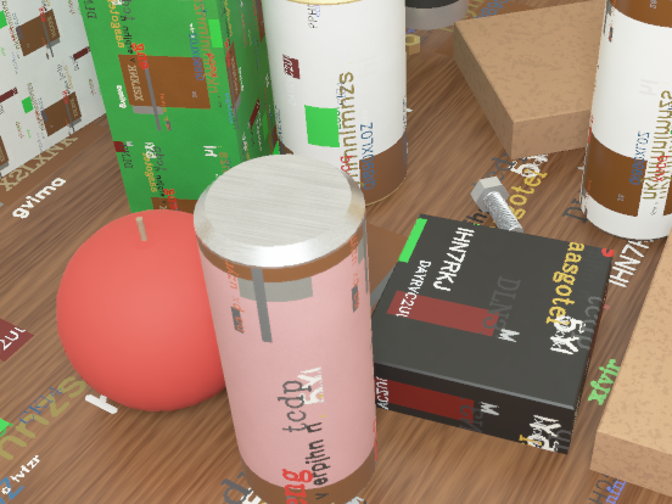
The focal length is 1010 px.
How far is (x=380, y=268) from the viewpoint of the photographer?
480mm

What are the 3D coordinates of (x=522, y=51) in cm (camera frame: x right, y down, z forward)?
(10.5, -11.3, 56.9)

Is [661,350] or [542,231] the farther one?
[542,231]

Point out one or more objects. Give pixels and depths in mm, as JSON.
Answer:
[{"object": "bolt", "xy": [496, 203], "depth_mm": 493}, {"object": "can", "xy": [658, 82], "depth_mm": 421}]

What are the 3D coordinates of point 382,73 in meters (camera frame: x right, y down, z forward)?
(0.022, -0.082, 0.465)

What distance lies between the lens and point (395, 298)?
42.3cm

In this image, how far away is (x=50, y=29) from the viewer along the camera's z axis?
0.537 metres

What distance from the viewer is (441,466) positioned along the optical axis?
0.394 metres

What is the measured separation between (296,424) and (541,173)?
0.797ft

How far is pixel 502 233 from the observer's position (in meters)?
0.450

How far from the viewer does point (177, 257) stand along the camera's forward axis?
38.2cm

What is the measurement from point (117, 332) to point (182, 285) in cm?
2.9

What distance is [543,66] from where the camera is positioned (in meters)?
0.556

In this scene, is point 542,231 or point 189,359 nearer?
point 189,359

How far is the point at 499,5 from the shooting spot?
66.1 centimetres

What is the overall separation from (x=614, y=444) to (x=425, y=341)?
3.23 inches

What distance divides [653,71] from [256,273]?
0.214 meters
